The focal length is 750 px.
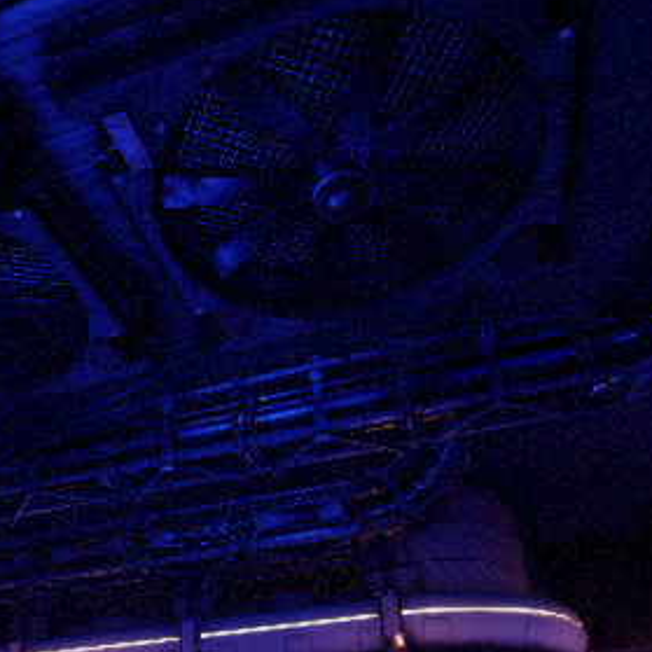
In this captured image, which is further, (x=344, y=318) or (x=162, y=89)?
(x=344, y=318)

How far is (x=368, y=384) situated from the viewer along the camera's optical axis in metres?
12.1

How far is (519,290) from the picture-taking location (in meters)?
13.6

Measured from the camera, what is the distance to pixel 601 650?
74.7 ft

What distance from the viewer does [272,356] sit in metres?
14.3

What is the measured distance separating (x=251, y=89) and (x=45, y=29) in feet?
7.41

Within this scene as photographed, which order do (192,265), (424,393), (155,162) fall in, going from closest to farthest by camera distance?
(155,162), (192,265), (424,393)

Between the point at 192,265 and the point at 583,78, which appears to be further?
the point at 192,265

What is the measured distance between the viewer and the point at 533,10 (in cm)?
811

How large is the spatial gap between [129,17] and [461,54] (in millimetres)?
3537

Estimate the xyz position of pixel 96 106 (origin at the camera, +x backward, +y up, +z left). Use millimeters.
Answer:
(-8120, 2211, 2426)

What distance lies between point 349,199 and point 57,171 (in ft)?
12.3

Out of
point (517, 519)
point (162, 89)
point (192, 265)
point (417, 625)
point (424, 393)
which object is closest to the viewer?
point (162, 89)

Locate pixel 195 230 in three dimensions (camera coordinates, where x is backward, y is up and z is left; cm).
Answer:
(-1051, 123, 183)

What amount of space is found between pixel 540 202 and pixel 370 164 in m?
2.19

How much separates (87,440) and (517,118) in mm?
8124

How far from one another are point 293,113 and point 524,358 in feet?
16.0

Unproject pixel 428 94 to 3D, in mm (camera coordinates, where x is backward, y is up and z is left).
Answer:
(-9405, 2445, -1038)

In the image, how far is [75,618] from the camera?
18.9 meters

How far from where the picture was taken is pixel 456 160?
10249 millimetres

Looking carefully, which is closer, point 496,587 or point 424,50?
point 424,50

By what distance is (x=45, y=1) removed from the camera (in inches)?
202

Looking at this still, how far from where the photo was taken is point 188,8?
7.84 metres
